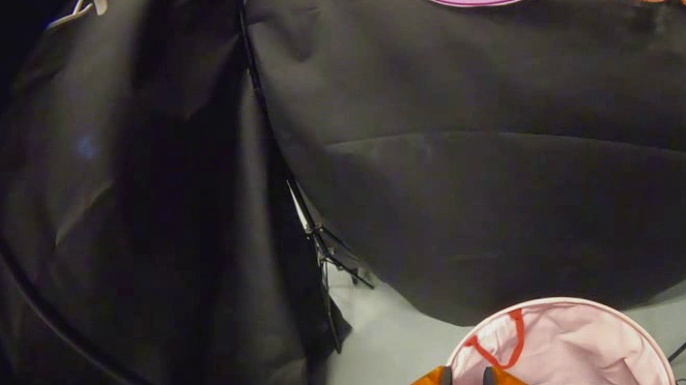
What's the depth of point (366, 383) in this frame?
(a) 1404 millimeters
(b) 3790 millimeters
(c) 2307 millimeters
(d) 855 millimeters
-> d
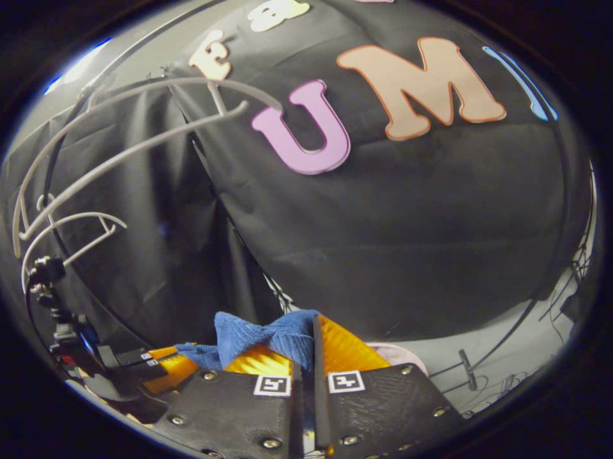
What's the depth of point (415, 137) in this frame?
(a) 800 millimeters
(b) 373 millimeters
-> b
